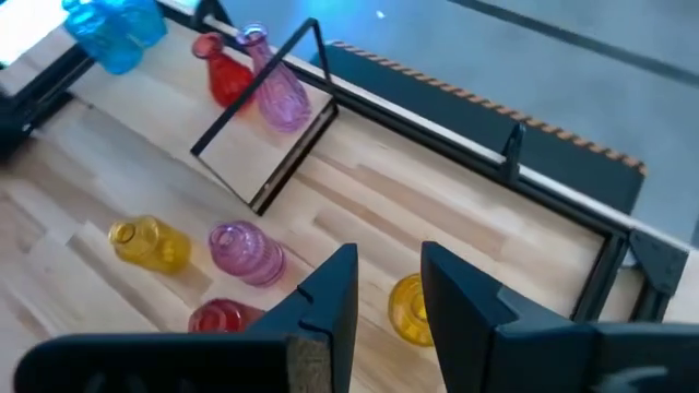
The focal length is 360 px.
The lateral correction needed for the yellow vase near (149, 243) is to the left.
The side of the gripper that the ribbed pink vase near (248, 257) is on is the left.
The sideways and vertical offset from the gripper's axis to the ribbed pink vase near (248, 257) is 130 millimetres left and 141 millimetres down.
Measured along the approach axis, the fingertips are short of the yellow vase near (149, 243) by 272 millimetres.
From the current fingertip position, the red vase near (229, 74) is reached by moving 183 millimetres left, 42 millimetres up and 405 millimetres forward.
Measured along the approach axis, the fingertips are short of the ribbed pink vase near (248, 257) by 241 millimetres.
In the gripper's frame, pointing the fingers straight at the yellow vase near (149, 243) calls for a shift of 256 millimetres left and 142 millimetres down.
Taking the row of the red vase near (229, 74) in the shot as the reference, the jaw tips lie below it.
